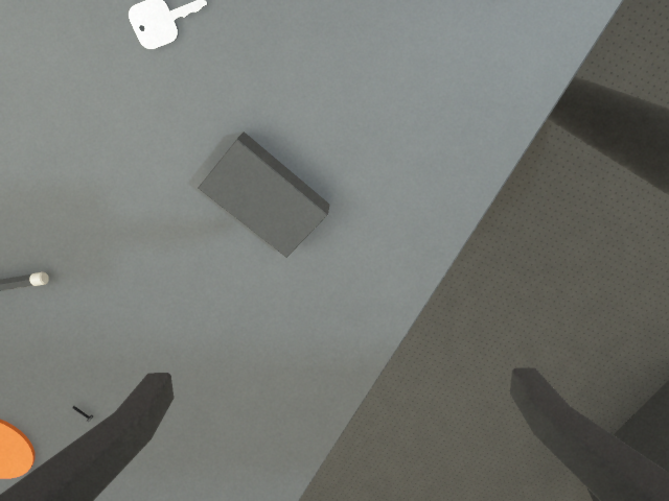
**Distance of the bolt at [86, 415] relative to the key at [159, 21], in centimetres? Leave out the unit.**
38

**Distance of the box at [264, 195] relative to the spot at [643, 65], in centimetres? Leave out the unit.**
106

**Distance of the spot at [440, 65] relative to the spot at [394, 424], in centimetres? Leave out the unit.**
139

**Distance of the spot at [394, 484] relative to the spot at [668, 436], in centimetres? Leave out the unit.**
83

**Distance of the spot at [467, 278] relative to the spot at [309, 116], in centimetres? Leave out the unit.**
104

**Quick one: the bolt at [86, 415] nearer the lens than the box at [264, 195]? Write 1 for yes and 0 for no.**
0

